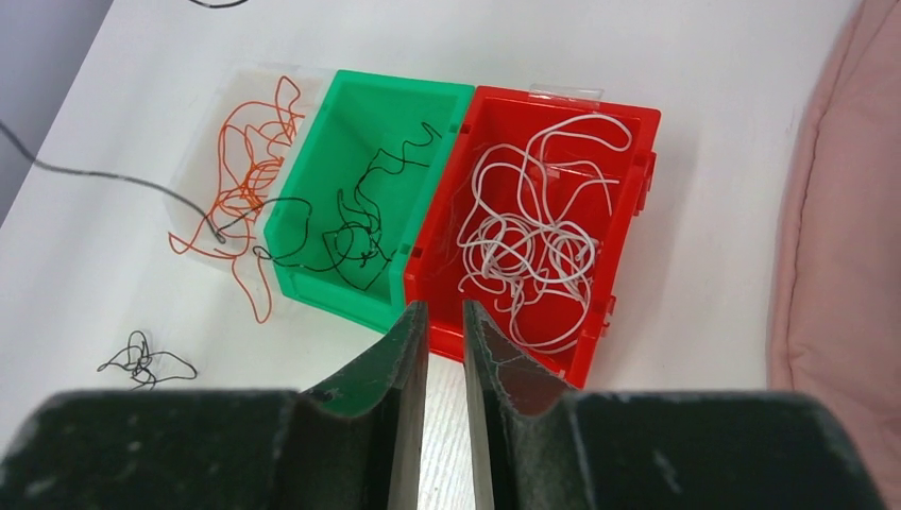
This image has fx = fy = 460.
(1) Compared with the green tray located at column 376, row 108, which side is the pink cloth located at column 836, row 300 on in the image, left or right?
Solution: right
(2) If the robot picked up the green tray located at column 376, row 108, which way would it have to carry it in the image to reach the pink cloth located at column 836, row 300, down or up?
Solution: down
